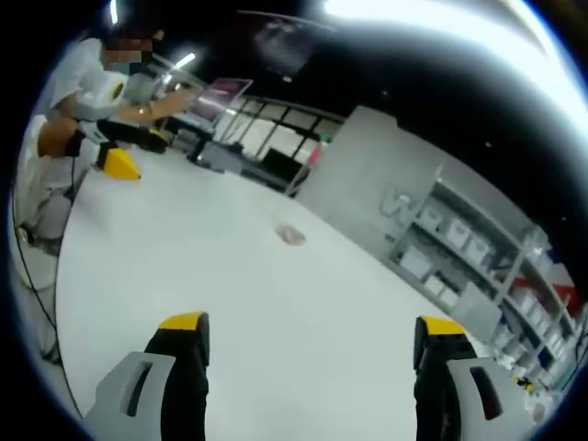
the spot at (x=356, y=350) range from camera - 0.22 meters
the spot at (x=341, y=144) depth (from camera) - 3.21 meters
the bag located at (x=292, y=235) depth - 0.51 meters
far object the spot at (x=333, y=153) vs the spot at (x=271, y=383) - The spot at (x=333, y=153)
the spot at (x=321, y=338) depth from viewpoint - 0.22 meters
